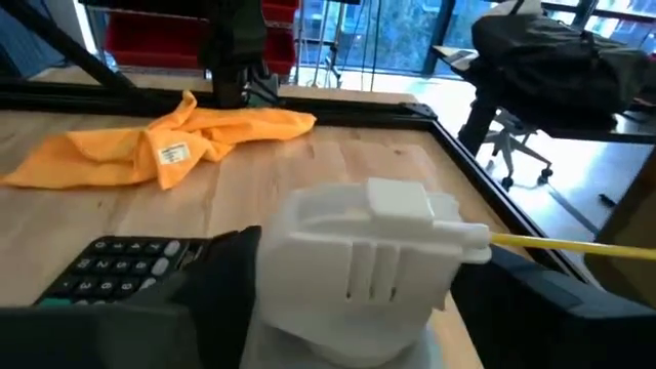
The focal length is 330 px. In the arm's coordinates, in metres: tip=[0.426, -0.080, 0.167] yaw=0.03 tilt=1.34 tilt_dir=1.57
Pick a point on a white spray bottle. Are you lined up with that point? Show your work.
White spray bottle: pixel (374, 251)
Where the gripper would land if lowered straight down: below the image
Error right in the image ≈ -0.003 m
Error up in the image ≈ -0.025 m (measured parallel to the ground, though from here the point appears above the landing spot)
Image right, in the arm's axes = (cos(yaw), sin(yaw)) = (cos(0.03), sin(0.03)) = (1.000, 0.030)
Image up, in the arm's axes = (-sin(yaw), cos(yaw)) = (-0.030, 1.000)
Move = error right × image right + error up × image up = -0.003 × (1.000, 0.030) + (-0.025) × (-0.030, 1.000) = (-0.002, -0.025) m
Target = tip + move = (0.426, -0.080) + (-0.002, -0.025) = (0.424, -0.105) m
Distance to move = √((-0.002)² + (-0.025)²) = 0.025 m
Lined up (within 0.02 m)? 0.025 ≥ 0.02, so no
